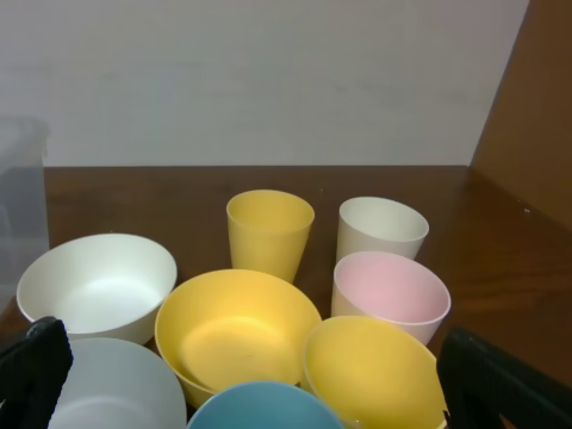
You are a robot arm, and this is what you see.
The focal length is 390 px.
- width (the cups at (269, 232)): 7.0cm.
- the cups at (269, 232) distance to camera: 31.1cm.
